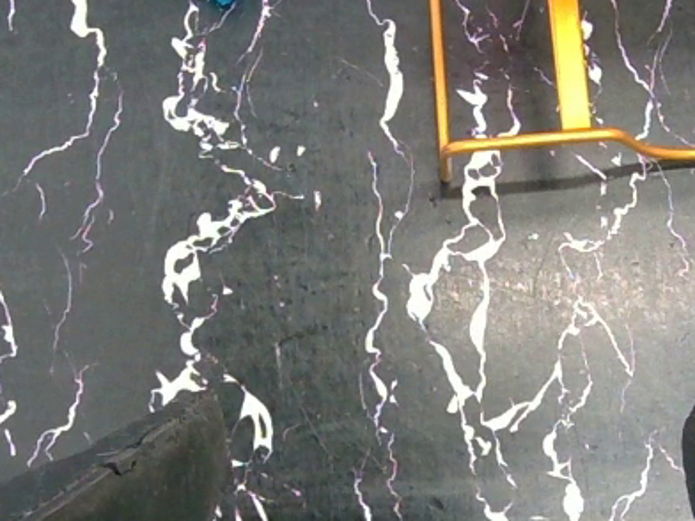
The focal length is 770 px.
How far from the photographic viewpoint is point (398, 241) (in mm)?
344

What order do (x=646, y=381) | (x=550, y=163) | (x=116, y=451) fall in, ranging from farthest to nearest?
(x=550, y=163) → (x=646, y=381) → (x=116, y=451)

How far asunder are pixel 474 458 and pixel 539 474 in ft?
0.096

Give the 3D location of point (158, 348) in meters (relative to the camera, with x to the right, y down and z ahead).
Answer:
(-0.081, 0.039, 0.347)

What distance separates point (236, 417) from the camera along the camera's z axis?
0.337 meters

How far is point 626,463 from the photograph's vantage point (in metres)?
0.312

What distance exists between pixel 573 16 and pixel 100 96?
0.213 m

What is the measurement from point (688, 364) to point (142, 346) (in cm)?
23.9

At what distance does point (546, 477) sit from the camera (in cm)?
31.6

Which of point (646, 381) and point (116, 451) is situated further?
point (646, 381)

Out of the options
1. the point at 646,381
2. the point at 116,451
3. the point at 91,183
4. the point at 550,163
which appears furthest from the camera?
the point at 91,183

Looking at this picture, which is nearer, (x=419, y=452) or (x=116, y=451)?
(x=116, y=451)

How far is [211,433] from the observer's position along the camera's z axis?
14.9 cm

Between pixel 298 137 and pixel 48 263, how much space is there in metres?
0.123

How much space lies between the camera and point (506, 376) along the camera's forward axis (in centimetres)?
32.6

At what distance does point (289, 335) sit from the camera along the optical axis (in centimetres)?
34.1

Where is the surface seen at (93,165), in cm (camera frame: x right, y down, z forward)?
(-11.2, -4.1, 36.7)

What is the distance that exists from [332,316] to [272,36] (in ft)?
0.436

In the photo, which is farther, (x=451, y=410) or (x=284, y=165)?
(x=284, y=165)

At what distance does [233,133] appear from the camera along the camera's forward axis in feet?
1.189

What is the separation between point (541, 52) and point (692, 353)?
154mm

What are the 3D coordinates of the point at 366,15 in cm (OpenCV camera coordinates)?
(1.0, -11.3, 36.6)

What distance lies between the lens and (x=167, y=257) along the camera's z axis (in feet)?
1.164
